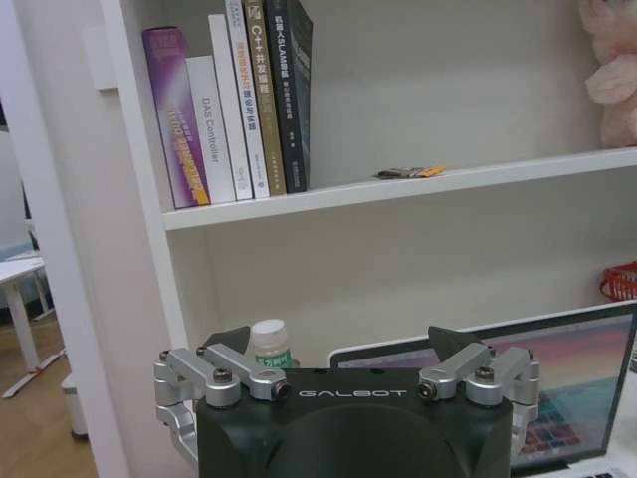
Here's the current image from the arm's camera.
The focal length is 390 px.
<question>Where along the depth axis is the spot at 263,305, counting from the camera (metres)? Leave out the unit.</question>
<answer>0.691</answer>
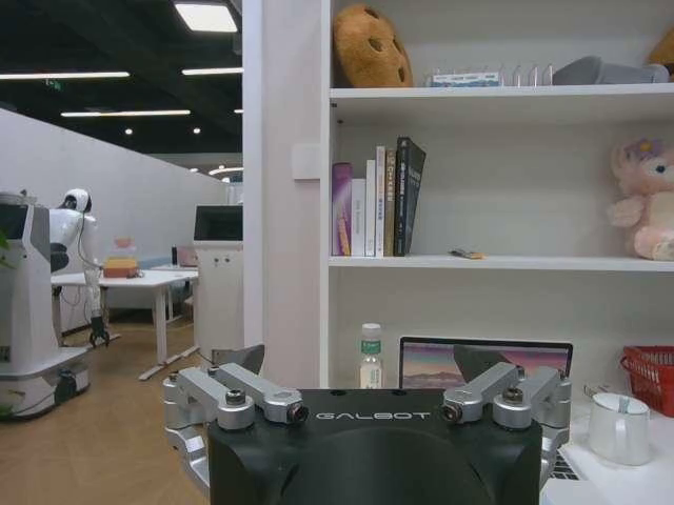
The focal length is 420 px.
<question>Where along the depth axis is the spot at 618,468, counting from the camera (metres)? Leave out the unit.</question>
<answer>0.704</answer>
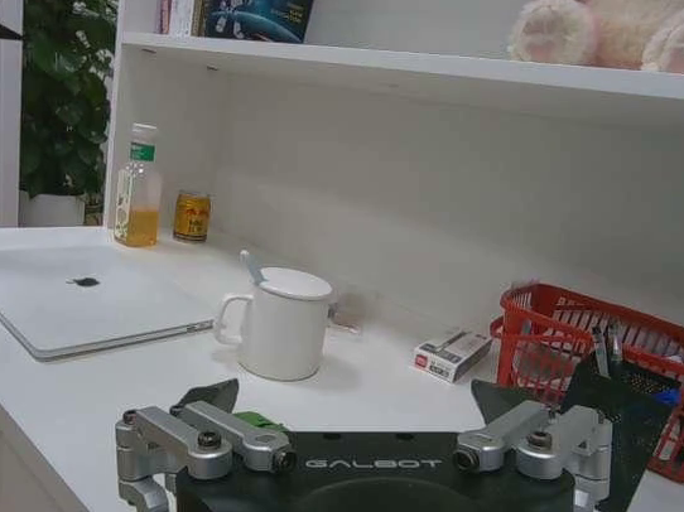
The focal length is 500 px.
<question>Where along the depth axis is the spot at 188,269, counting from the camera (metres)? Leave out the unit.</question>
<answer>0.782</answer>
